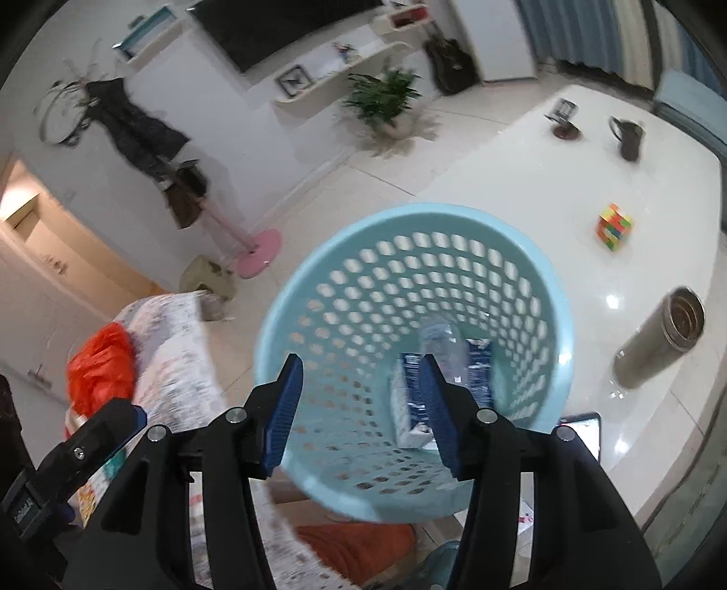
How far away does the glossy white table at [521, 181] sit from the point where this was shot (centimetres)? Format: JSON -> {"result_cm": 53.8}
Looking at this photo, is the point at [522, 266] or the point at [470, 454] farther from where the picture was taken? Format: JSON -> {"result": "point at [522, 266]"}
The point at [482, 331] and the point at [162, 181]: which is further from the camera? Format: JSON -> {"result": "point at [162, 181]"}
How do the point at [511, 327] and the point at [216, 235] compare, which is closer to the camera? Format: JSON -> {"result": "point at [511, 327]"}
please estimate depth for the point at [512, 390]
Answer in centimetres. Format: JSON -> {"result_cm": 30.7}
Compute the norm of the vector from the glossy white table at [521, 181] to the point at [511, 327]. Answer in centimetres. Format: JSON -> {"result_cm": 44.9}
